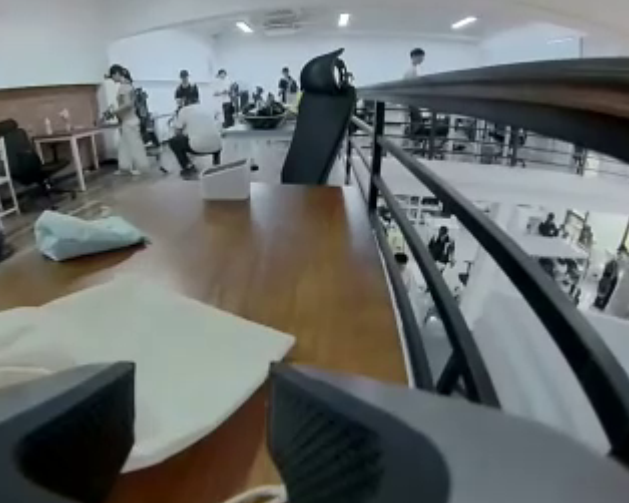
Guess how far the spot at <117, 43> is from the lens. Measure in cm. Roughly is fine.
337 cm
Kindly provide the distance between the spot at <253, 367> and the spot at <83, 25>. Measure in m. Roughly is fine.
5.20 m
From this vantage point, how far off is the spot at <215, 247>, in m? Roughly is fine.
0.48 m
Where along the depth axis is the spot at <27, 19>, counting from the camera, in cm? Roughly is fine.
184 cm
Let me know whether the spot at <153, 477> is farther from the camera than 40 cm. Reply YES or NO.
NO
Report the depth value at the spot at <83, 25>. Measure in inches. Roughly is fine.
107 in
